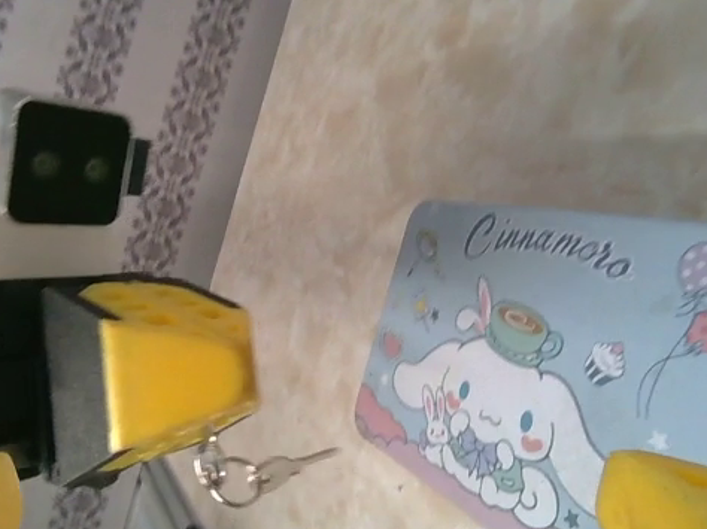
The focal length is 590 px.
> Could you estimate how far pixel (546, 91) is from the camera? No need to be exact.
~36 cm
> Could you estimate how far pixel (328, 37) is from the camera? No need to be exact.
~63 cm
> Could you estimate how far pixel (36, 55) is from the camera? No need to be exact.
~65 cm
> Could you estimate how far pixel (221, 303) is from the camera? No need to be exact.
~19 cm
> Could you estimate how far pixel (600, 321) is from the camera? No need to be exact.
~21 cm
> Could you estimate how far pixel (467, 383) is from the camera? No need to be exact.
~26 cm
